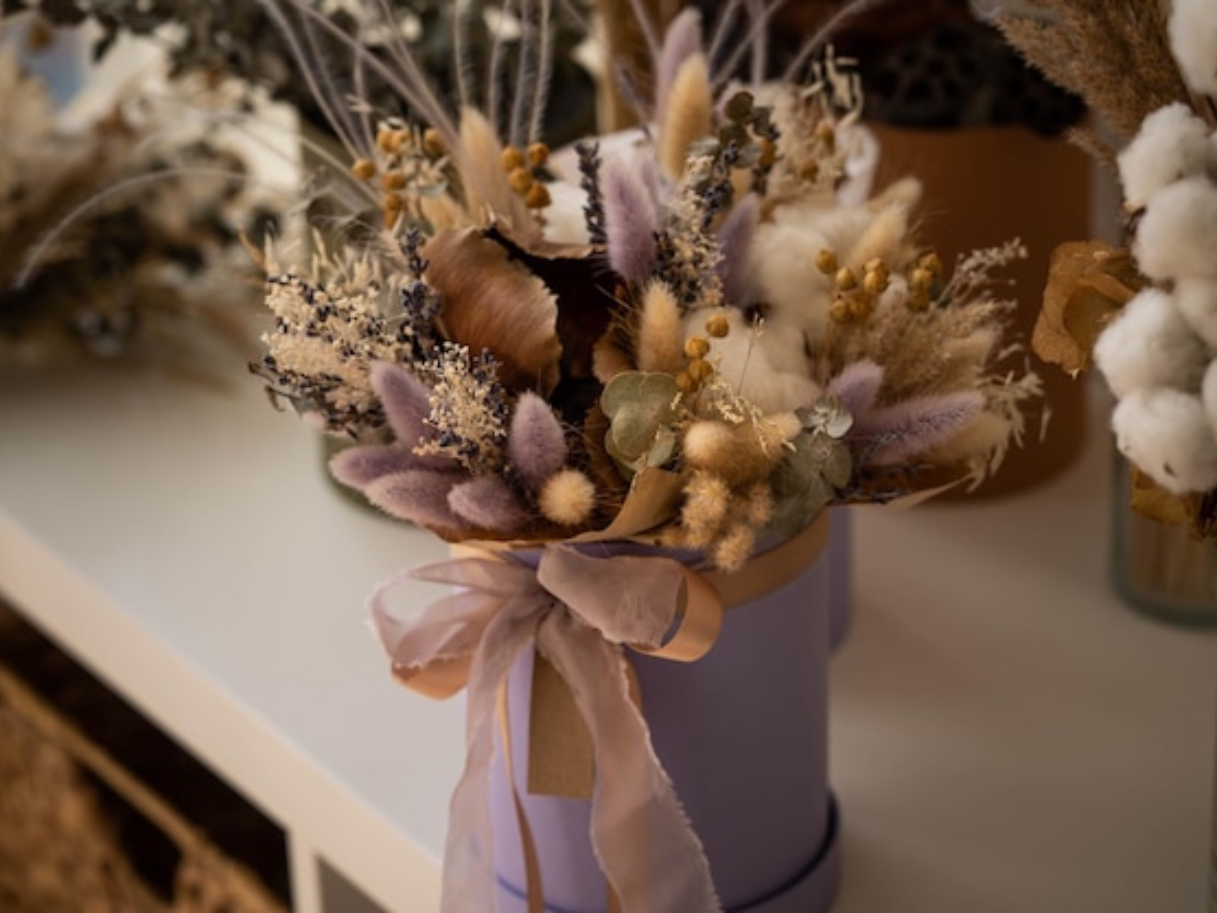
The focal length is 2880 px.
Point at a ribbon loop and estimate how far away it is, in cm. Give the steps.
Location: (638, 601)
Edge pixels: (539, 565), (719, 629)
Apparent span = sqrt((719 - 539)**2 + (629 - 565)**2) = 191 px
True span ~ 6.8 cm
Depth = focal length * true span / apparent span = 2880 * 6.8 / 191 = 102.5 cm
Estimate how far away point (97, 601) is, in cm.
139.7
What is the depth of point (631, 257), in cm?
103.9
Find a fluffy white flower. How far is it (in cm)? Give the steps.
Location: (800, 261)
Edge pixels: (778, 320), (828, 202)
Apparent span = sqrt((828 - 778)**2 + (320 - 202)**2) = 128 px
True span ~ 4.8 cm
Depth = focal length * true span / apparent span = 2880 * 4.8 / 128 = 108.0 cm
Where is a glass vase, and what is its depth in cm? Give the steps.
Location: (1161, 561)
Edge pixels: (1110, 480), (1207, 627)
Apparent span = sqrt((1207 - 1110)**2 + (627 - 480)**2) = 176 px
True span ~ 8.1 cm
Depth = focal length * true span / apparent span = 2880 * 8.1 / 176 = 132.5 cm
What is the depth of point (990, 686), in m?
1.295
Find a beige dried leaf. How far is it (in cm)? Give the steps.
Location: (495, 307)
Edge pixels: (438, 233), (554, 386)
Apparent span = sqrt((554 - 438)**2 + (386 - 233)**2) = 192 px
True span ~ 6.9 cm
Depth = focal length * true span / apparent span = 2880 * 6.9 / 192 = 103.5 cm
